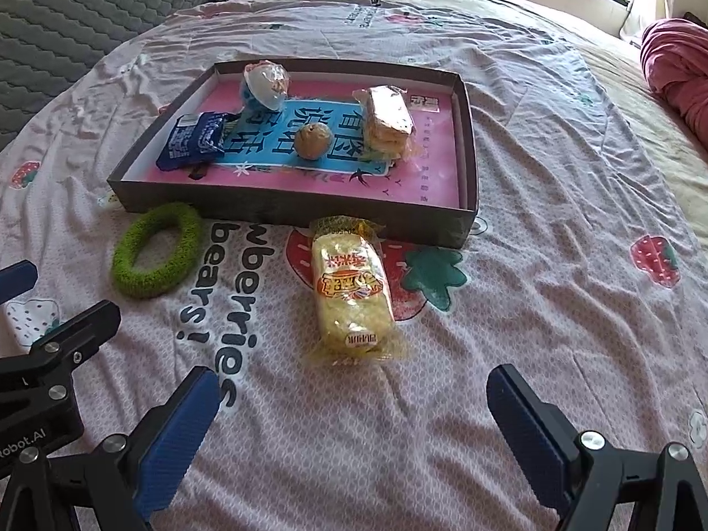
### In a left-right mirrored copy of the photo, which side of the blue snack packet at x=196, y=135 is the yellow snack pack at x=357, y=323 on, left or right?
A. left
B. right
A

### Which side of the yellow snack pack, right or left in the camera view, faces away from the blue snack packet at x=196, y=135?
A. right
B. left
A

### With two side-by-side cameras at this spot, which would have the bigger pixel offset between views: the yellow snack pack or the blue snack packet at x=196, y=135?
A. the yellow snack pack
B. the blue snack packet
A

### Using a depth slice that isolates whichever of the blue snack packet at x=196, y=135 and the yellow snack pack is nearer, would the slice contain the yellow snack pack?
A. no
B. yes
B

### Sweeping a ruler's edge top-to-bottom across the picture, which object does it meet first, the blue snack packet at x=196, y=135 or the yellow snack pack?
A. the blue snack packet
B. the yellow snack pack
A

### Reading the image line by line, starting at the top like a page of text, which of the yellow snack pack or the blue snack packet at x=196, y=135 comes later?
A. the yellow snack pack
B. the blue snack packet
A

